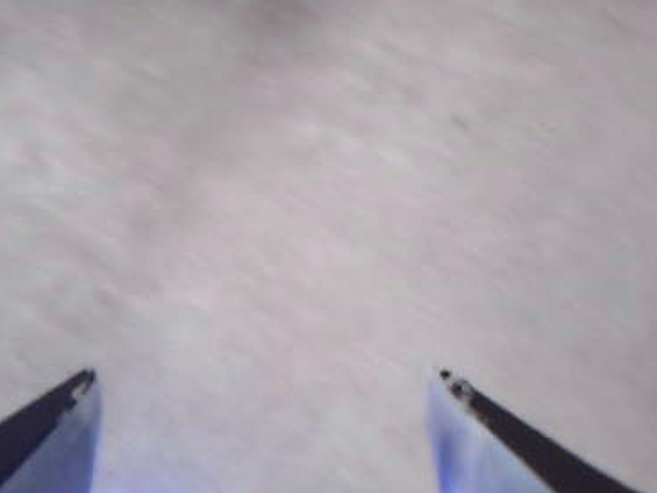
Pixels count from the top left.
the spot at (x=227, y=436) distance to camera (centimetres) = 39
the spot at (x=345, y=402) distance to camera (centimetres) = 38
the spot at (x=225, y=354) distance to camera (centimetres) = 40
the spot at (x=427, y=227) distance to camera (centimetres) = 40
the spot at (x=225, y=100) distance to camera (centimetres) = 44
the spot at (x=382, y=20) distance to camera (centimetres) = 43
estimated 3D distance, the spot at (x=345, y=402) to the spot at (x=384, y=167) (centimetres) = 12
